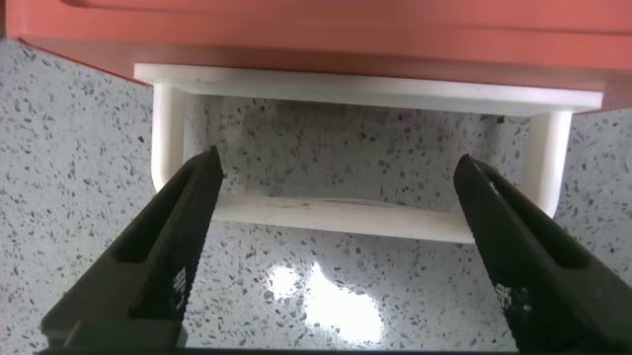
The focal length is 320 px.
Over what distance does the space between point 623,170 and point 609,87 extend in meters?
0.092

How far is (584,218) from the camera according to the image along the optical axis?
0.154 metres

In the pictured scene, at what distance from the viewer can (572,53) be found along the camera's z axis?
0.245ft

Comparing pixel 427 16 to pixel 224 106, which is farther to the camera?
pixel 224 106

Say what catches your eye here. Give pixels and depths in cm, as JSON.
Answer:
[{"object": "speckled grey desk", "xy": [326, 316], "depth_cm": 16.6}, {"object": "drawer", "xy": [316, 35], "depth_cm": 7.9}]

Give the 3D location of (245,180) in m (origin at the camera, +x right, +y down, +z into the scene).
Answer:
(-0.034, 0.000, 0.162)

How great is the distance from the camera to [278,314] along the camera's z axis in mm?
167

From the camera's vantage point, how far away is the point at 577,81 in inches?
3.34

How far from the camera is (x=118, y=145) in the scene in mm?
164

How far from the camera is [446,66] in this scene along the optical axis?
0.082 meters

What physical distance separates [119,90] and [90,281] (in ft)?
0.400

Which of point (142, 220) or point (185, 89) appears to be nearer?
point (142, 220)

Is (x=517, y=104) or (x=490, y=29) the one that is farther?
(x=517, y=104)

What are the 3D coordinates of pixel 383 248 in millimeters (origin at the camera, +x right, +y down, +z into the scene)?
(35, 34, 161)

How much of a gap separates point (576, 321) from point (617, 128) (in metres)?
0.134

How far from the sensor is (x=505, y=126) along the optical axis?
152 millimetres

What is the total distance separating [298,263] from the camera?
164mm

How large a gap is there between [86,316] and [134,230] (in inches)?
1.03
